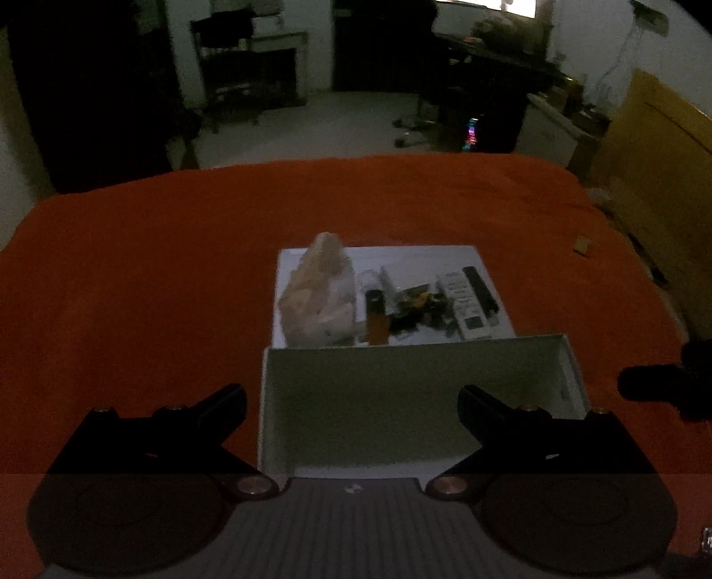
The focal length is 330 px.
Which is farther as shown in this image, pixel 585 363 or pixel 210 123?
pixel 210 123

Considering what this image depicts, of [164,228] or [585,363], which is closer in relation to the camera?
[585,363]

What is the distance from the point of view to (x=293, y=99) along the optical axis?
2585 millimetres

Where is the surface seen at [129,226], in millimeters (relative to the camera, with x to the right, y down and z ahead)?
(-490, -162, 589)

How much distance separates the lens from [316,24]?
2.28 metres

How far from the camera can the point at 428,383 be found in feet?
1.25

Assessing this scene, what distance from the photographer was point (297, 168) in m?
0.76

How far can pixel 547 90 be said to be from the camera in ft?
3.30

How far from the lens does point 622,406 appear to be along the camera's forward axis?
0.40m

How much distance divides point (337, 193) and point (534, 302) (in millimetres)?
456

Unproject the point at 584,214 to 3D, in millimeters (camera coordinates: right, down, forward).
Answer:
(627, -237, 721)

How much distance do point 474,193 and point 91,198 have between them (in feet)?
3.20

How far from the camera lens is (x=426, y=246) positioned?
56.1 centimetres

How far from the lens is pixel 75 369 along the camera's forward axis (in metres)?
0.39

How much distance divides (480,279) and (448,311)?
0.287ft

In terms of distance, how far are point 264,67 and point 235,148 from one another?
3.562 ft

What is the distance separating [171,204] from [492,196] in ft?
2.48

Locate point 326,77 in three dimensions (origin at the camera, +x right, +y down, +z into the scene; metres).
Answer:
(-0.275, -2.209, 2.740)

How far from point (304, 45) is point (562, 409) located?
125.56 inches

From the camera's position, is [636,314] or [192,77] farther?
[192,77]

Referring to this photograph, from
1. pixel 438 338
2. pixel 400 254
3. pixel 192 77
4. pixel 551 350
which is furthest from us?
pixel 192 77

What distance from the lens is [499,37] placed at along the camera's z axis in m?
1.14

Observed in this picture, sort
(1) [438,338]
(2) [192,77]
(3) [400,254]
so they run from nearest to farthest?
(1) [438,338]
(3) [400,254]
(2) [192,77]
